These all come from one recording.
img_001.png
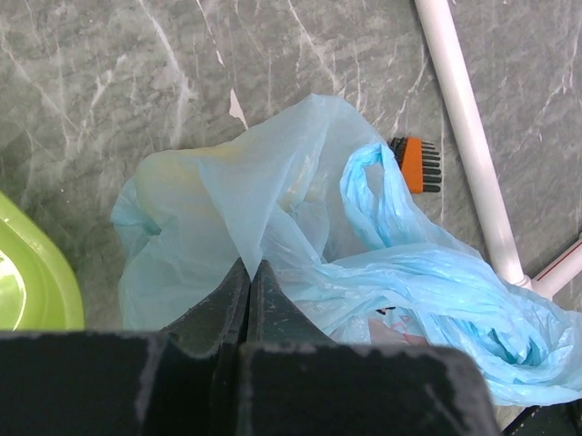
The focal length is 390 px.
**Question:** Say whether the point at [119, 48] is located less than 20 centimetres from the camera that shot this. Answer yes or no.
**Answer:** No.

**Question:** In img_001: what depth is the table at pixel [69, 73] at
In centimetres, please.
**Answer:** 24.3

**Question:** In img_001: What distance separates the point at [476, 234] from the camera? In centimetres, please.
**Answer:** 41.4

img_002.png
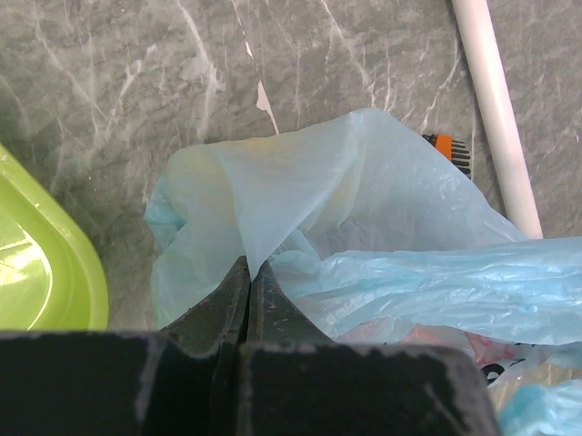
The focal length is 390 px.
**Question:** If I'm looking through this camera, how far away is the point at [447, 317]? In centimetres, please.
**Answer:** 18.6

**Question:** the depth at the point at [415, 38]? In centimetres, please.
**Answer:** 34.8

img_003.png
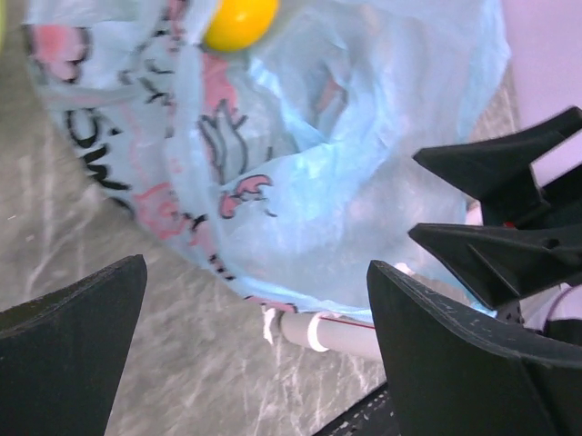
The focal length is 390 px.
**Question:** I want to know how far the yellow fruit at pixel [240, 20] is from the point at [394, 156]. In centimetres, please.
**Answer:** 17.1

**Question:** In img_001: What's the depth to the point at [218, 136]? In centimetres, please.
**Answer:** 28.8

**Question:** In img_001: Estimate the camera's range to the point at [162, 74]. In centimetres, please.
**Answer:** 26.9

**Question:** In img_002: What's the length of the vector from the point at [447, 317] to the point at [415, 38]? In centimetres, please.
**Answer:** 26.3

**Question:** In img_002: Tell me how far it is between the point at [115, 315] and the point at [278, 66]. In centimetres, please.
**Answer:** 21.3

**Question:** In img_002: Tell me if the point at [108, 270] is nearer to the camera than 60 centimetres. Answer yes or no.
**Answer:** Yes.

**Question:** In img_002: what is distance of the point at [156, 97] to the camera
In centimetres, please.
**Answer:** 26.1

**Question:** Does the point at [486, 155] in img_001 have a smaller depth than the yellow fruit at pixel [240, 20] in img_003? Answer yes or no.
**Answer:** No.

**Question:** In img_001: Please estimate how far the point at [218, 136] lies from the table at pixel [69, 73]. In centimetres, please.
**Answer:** 10.4

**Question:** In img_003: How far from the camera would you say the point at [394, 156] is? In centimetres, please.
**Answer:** 35.2

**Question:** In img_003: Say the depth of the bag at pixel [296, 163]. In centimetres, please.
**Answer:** 30.1

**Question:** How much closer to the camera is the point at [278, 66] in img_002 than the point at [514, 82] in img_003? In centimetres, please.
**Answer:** 40.7

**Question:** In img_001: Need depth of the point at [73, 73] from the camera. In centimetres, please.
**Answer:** 24.4

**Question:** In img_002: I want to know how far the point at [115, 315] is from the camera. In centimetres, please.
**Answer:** 25.6

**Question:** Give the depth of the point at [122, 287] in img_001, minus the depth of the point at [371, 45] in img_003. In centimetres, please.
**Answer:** -7.8

